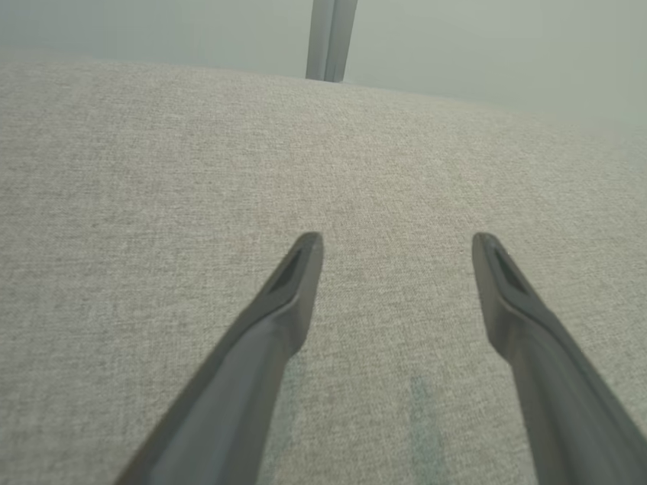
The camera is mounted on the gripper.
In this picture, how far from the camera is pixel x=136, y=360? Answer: 5.3 in.
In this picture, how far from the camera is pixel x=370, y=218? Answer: 7.6 in.
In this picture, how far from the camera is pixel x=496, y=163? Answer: 10.2 in.
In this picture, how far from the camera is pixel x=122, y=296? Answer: 5.8 in.
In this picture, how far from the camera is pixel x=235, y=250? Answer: 6.7 in.
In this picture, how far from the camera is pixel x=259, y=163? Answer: 8.5 in.
